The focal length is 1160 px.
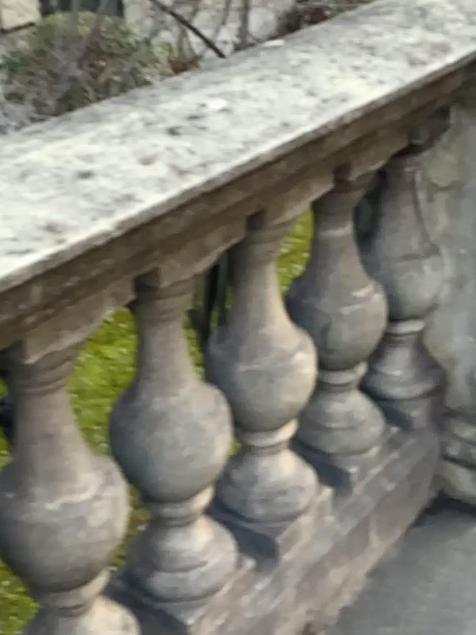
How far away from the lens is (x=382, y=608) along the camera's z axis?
227cm

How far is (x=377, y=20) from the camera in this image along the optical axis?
7.07 feet

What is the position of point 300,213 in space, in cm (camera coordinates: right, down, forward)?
(11, -18, 204)

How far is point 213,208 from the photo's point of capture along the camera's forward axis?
1.59m

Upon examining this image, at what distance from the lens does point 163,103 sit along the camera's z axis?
1.68 metres

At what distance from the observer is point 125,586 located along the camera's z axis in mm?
1875

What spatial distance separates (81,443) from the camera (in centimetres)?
203

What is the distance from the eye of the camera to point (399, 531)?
2.43 m

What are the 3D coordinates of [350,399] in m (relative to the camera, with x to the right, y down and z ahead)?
(0.21, 0.16, 2.22)

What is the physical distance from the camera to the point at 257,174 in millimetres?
1590

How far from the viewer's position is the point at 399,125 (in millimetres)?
1919
